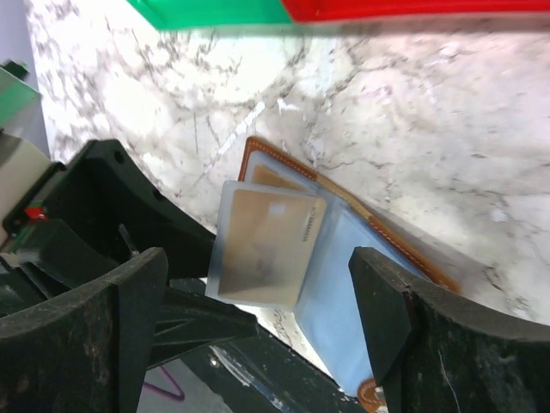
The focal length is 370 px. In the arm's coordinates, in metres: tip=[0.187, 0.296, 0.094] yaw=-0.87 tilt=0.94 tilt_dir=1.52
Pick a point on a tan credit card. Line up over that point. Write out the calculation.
Tan credit card: pixel (275, 223)
Spot straight below the gripper: (359, 215)
Error right in the picture ≈ -0.044 m
Error up in the picture ≈ -0.011 m
Picture right, in the arm's axes = (cos(yaw), sin(yaw)) = (cos(-0.87), sin(-0.87)) = (0.645, -0.764)
Picture up, in the arm's axes = (-sin(yaw), cos(yaw)) = (0.764, 0.645)
Move = error right × picture right + error up × picture up = -0.044 × (0.645, -0.764) + (-0.011) × (0.764, 0.645) = (-0.037, 0.027) m
Target = tip + move = (0.187, 0.296) + (-0.037, 0.027) = (0.150, 0.323) m
Distance to move = √((-0.037)² + 0.027²) = 0.046 m
Already lined up (within 0.02 m)? 0.046 ≥ 0.02, so no
